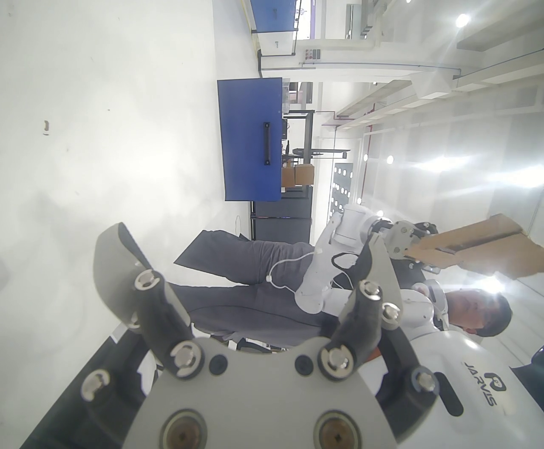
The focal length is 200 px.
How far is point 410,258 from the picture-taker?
0.348 metres

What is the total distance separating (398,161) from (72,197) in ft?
22.380

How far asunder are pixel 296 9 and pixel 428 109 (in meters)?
3.765

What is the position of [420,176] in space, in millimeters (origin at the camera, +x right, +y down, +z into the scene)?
(3849, -1179, 4847)

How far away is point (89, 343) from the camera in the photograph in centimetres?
18.7

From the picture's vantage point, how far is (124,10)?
0.217 m

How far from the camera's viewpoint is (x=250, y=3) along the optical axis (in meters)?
3.392

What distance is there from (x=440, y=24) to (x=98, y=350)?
22.017 ft

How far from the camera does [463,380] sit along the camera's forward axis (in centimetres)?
29.6

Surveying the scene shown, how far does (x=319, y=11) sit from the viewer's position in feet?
15.510

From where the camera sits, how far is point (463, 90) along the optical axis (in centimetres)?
372.2

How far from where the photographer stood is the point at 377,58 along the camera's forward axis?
4587 mm

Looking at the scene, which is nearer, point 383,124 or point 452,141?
point 452,141

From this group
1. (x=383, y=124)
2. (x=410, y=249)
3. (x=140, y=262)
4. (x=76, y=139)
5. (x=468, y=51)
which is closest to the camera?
(x=140, y=262)

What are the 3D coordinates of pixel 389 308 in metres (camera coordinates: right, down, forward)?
(0.051, 0.034, 0.080)

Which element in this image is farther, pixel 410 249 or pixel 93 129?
pixel 410 249

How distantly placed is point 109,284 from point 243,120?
674mm

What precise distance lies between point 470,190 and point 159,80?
5.473 metres

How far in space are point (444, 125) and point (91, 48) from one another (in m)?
6.215

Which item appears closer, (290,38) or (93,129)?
(93,129)

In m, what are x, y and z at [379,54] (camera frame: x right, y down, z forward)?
(2.732, -4.031, 4.545)

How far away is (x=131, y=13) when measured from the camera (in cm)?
22.9

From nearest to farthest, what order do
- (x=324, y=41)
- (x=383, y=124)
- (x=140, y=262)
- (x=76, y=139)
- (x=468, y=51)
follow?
(x=140, y=262)
(x=76, y=139)
(x=468, y=51)
(x=324, y=41)
(x=383, y=124)
